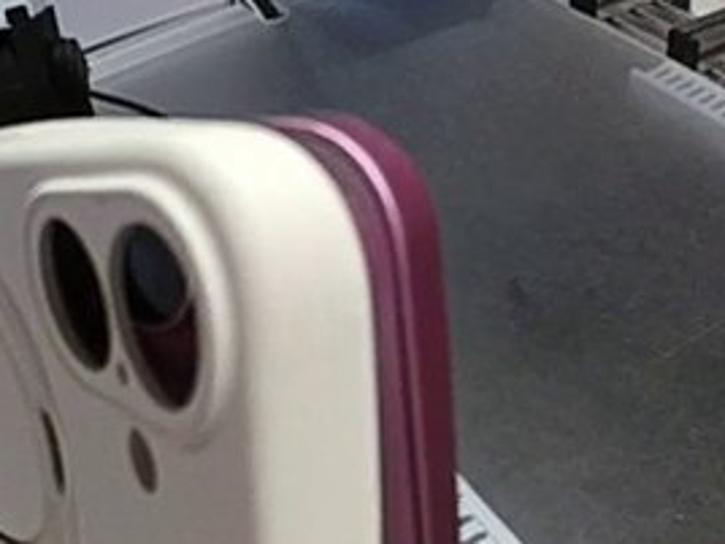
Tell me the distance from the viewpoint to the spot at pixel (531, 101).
64.3 centimetres
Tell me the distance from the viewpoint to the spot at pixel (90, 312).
9.0 centimetres
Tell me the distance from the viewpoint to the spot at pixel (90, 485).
9.9 centimetres
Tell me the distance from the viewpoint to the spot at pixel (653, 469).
40.1 centimetres
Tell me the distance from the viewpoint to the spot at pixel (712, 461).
40.0 centimetres
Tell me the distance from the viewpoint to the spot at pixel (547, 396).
43.9 centimetres
